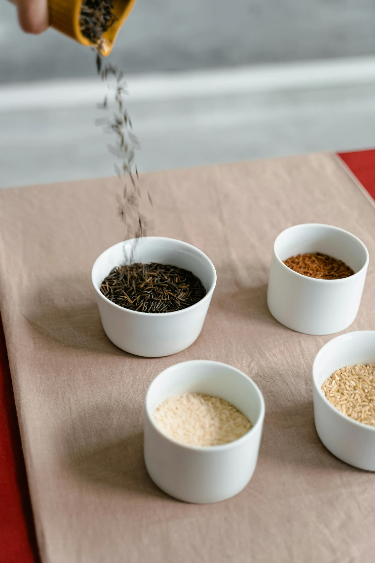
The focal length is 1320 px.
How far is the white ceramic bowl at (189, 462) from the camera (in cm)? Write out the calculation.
Edges: (204, 360), (204, 503)
Actual size ≈ 10.1 cm
Size in the image = 503 - 360 = 143 px
Depth = focal length × actual size / size in the image = 1320 × 10.1 / 143 = 93.2 cm
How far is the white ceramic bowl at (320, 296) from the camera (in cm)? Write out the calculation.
Edges: (318, 223), (318, 334)
Actual size ≈ 8.9 cm
Size in the image = 334 - 223 = 111 px
Depth = focal length × actual size / size in the image = 1320 × 8.9 / 111 = 105.8 cm
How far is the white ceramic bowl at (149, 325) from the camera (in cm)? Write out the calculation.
Edges: (92, 283), (216, 283)
Actual size ≈ 9.6 cm
Size in the image = 216 - 92 = 124 px
Depth = focal length × actual size / size in the image = 1320 × 9.6 / 124 = 102.2 cm
